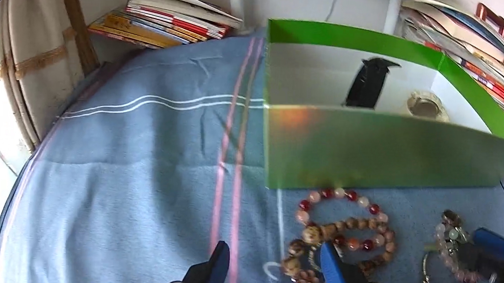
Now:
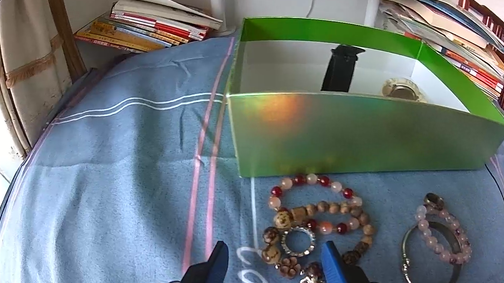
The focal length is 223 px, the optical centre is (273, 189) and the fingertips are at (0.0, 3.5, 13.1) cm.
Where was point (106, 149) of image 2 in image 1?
[120, 149]
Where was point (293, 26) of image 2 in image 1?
[319, 31]
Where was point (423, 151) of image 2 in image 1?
[443, 168]
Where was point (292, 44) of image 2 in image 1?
[317, 49]
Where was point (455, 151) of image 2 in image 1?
[473, 169]
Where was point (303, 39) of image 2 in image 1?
[328, 44]
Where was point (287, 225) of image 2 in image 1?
[315, 241]
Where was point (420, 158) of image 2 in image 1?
[440, 175]
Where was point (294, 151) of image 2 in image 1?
[321, 164]
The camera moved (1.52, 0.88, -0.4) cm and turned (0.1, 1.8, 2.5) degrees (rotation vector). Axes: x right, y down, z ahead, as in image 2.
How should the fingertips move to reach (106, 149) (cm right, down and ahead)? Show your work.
Match in image 1: (120, 149)
Lens distortion: too large to triangulate
Estimated depth ≈ 19.1 cm
Right of the camera ≈ -18.4 cm
Down from the camera ≈ -4.3 cm
Offset = (right, down, depth) - fingertips = (-18.4, -4.3, 19.1) - (0.0, 3.5, 13.1) = (-18.4, -7.8, 6.0) cm
Between the fingers? no
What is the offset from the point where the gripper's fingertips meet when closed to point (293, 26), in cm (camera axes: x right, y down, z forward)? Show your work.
Match in image 1: (319, 31)
Lens distortion: too large to triangulate
Estimated depth ≈ 23.1 cm
Right of the camera ≈ 2.6 cm
Down from the camera ≈ -21.0 cm
Offset = (right, down, depth) - fingertips = (2.6, -21.0, 23.1) - (0.0, 3.5, 13.1) = (2.6, -24.5, 10.0) cm
Between the fingers? no
